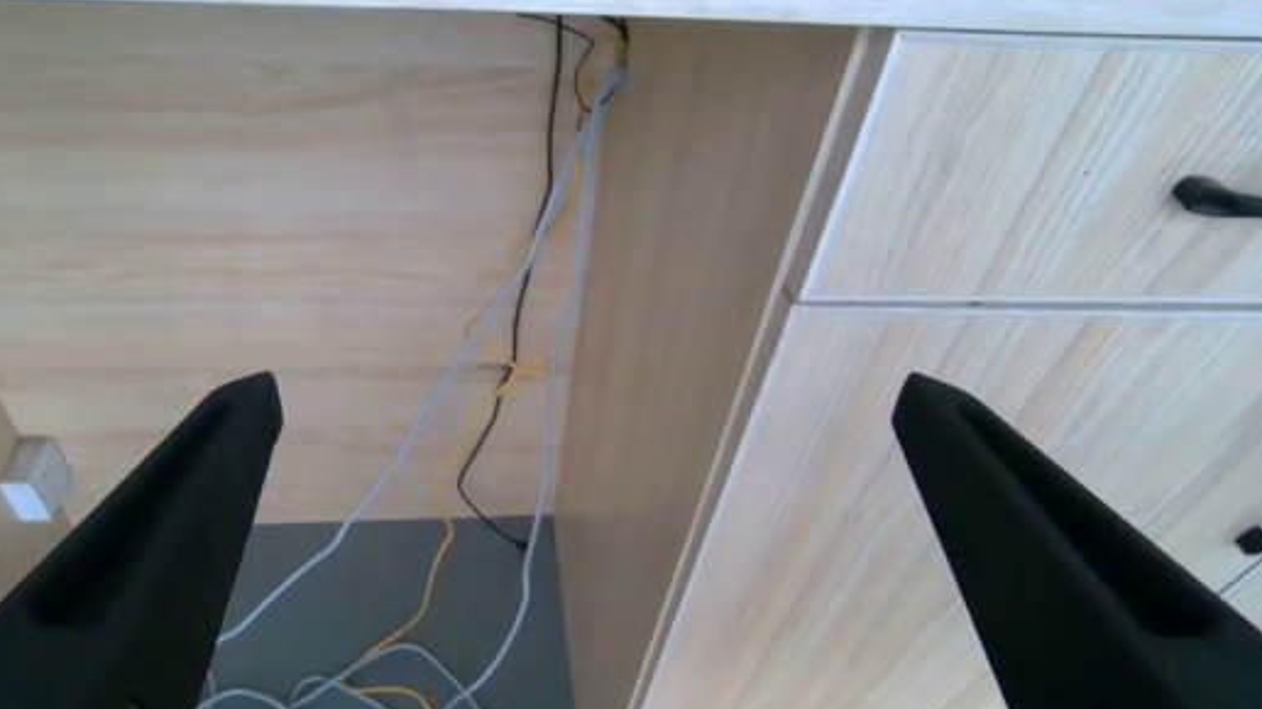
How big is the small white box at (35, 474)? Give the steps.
True size: about 10.4 cm
Edges: (35, 438), (35, 519)
Size in pixels = 519 - 438 = 81 px
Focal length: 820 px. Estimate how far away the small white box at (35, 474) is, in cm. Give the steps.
Depth = focal length * true size / size in pixels = 820 * 10.4 / 81 = 105.3 cm
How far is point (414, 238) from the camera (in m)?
0.918
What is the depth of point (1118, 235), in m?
0.377
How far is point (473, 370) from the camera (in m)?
1.060
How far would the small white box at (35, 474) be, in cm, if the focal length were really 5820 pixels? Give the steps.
Depth = focal length * true size / size in pixels = 5820 * 10.4 / 81 = 747.3 cm
